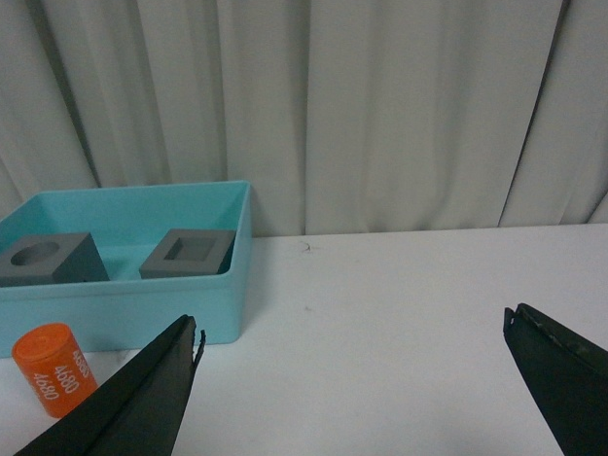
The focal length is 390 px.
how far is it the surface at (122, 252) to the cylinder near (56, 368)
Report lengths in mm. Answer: ~289mm
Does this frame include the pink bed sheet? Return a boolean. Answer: False
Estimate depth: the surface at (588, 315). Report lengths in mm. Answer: ~460mm
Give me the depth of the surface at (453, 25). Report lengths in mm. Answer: ~474mm
